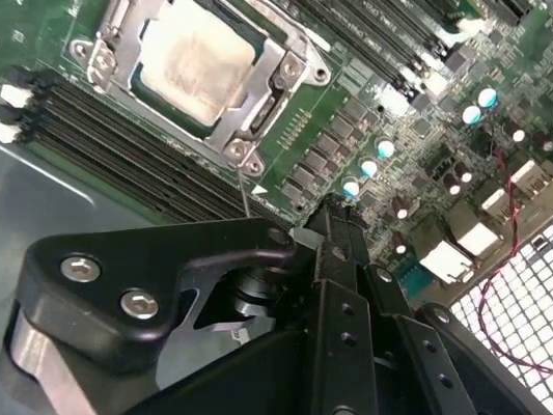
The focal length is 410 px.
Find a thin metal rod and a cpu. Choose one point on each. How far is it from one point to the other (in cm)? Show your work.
Thin metal rod: pixel (244, 195), depth ~ 21.8 cm
Cpu: pixel (195, 56), depth ~ 17.7 cm
Difference in the image plane ~ 5.7 cm
Depth difference = 21.8 - 17.7 = 4.1 cm
Straight-line distance = sqrt(difference in the image plane**2 + depth difference**2) = sqrt(5.7**2 + 4.1**2) = 7.0 cm
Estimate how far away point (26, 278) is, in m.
0.066
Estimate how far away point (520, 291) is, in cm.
18.0
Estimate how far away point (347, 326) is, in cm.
8.6
